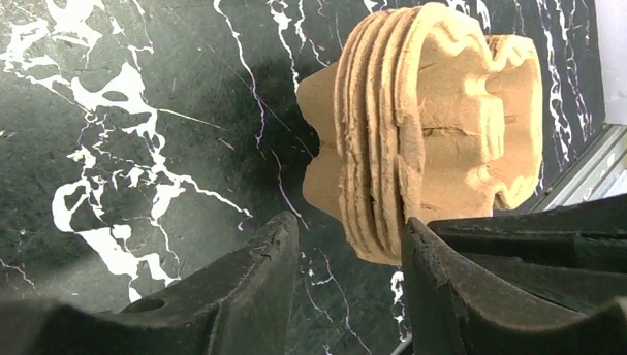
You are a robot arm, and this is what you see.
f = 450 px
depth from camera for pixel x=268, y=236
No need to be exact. About 120 millimeters.
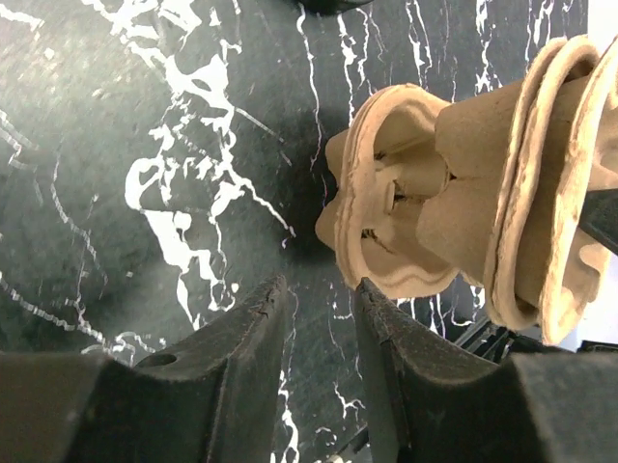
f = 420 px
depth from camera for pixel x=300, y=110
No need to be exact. About 219 millimeters.
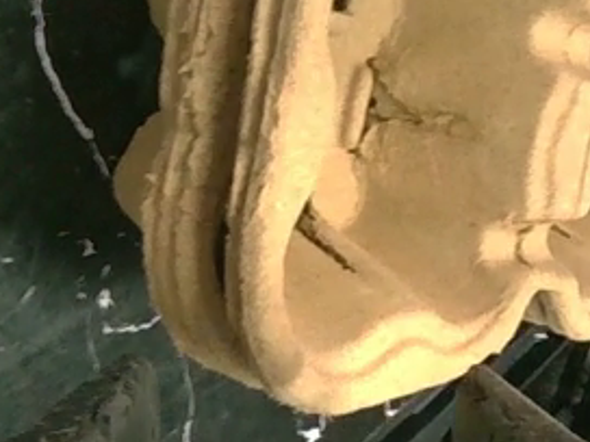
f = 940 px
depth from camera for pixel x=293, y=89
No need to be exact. About 138 millimeters.
